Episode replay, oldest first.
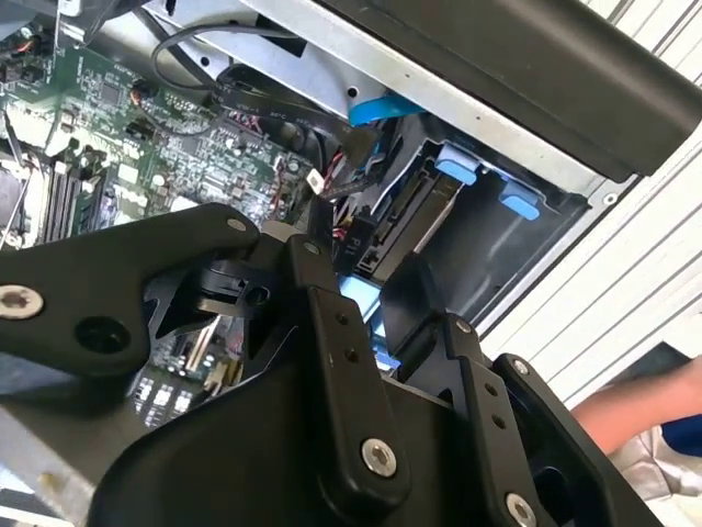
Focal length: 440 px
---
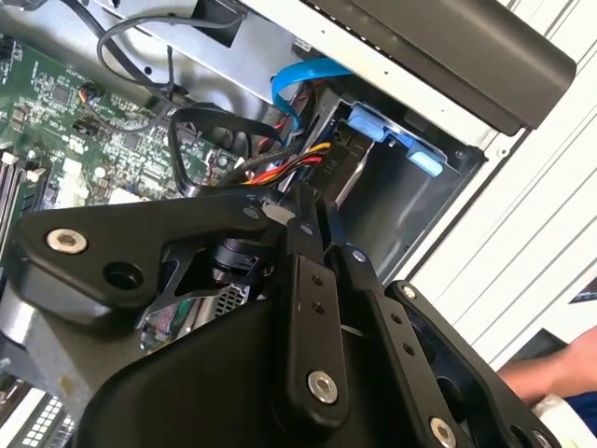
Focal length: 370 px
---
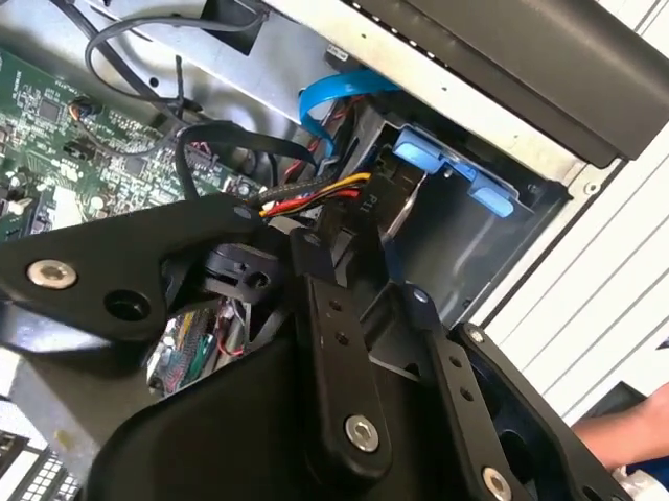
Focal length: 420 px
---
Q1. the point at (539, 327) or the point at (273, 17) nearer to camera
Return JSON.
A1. {"value": "point at (273, 17)"}

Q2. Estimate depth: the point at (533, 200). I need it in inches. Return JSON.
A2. {"value_in": 5.9}

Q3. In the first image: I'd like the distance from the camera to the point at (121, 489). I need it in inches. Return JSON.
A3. {"value_in": 2.1}

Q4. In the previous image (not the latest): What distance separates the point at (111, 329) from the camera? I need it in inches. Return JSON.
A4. {"value_in": 2.7}

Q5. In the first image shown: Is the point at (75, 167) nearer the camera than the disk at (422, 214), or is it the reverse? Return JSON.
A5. {"value": "disk at (422, 214)"}

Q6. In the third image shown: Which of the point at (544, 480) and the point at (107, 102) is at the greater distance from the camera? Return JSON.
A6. {"value": "point at (107, 102)"}

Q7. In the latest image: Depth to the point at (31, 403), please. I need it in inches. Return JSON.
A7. {"value_in": 2.6}

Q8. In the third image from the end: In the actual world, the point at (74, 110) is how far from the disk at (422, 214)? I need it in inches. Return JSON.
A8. {"value_in": 10.5}

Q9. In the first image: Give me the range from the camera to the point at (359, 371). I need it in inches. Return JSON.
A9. {"value_in": 3.2}

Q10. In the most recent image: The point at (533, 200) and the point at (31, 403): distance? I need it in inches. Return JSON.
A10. {"value_in": 6.1}

